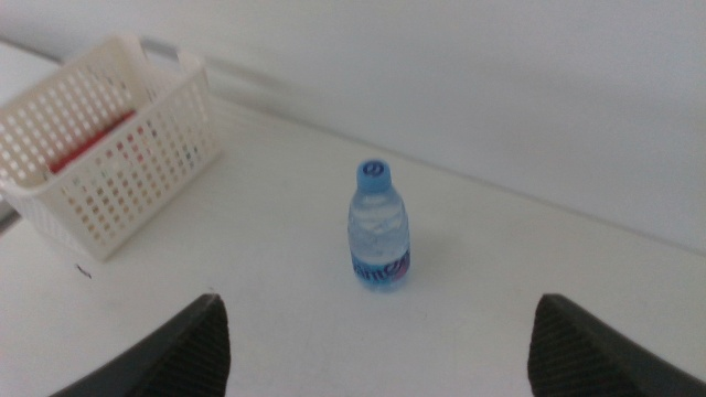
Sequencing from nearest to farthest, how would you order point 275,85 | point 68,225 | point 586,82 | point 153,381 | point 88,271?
1. point 153,381
2. point 586,82
3. point 68,225
4. point 88,271
5. point 275,85

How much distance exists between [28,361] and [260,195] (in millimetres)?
317

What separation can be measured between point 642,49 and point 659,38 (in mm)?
17

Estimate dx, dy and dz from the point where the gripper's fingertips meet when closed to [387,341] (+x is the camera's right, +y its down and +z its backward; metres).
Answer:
(0.030, 0.122, -0.414)

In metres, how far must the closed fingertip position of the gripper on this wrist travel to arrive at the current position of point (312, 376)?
0.42

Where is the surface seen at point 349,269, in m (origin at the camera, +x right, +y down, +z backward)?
(-0.005, 0.086, -0.594)

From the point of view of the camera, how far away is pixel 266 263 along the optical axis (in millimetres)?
601

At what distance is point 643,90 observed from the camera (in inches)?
18.85

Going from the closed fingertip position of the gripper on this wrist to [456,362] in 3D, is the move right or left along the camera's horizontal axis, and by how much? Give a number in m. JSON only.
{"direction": "right", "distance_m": 0.098}

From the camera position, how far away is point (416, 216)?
64.7 centimetres

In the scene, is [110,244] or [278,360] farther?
[110,244]

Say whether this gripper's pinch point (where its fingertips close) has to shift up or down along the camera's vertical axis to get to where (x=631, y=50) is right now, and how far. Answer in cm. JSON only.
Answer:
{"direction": "up", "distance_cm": 16.6}

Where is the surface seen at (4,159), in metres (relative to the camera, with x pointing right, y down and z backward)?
(-0.441, -0.048, -0.634)

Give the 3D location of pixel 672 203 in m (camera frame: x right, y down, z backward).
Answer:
(0.348, 0.007, -0.547)

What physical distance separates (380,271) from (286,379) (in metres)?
0.14

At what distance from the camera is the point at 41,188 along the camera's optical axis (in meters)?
0.49

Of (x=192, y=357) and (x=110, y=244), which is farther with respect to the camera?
(x=110, y=244)

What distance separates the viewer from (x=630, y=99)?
0.49 metres

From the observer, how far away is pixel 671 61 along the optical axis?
0.45 meters

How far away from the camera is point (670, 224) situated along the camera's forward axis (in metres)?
0.57

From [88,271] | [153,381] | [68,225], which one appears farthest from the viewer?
[88,271]

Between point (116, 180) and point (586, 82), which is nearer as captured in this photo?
point (586, 82)

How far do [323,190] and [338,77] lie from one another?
0.509 feet

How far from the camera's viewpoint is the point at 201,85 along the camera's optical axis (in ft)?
2.08

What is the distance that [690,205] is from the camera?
537 mm

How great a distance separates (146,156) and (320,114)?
263 millimetres

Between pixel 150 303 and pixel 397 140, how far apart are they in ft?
1.26
